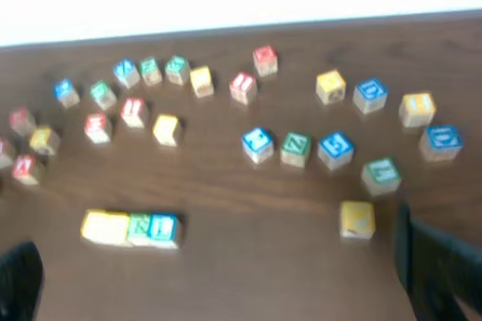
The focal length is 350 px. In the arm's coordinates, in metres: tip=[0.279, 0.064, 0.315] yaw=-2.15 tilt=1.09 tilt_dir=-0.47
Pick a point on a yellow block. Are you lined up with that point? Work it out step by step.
Yellow block: at (105, 225)
Where the gripper would land if lowered straight down: below the image
Gap right in the image ≈ -0.193 m
Gap up in the image ≈ 0.142 m
Image right, in the arm's axes = (cos(yaw), sin(yaw)) = (cos(-2.15), sin(-2.15)) = (-0.547, -0.837)
Image up, in the arm's axes = (-sin(yaw), cos(yaw)) = (0.837, -0.547)
Move = gap right × image right + gap up × image up = -0.193 × (-0.547, -0.837) + 0.142 × (0.837, -0.547) = (0.224, 0.084) m
Goal = tip + move = (0.279, 0.064) + (0.224, 0.084) = (0.503, 0.148) m
Distance to move = √(0.224² + 0.084²) = 0.239 m
Lined up (within 0.02 m)? 0.239 ≥ 0.02, so no
